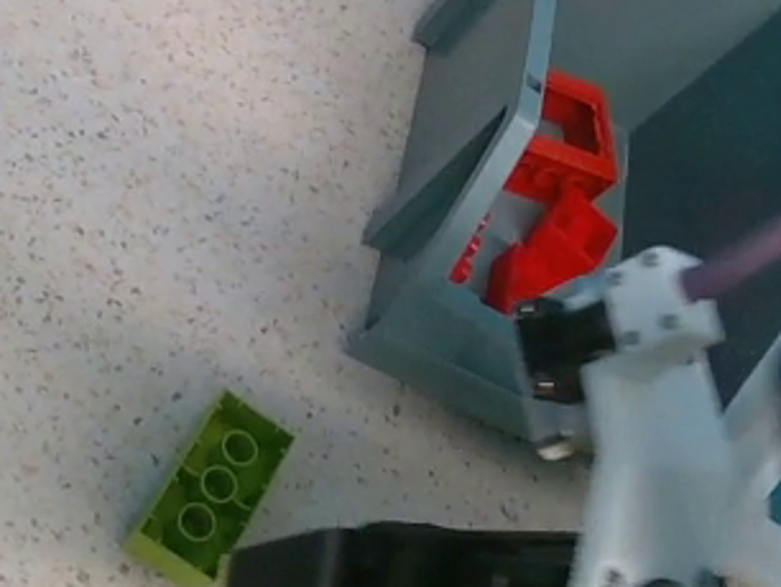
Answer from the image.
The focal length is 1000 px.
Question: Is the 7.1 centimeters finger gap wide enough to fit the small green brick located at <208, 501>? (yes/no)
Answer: yes

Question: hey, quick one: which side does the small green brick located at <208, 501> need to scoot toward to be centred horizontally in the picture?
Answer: right

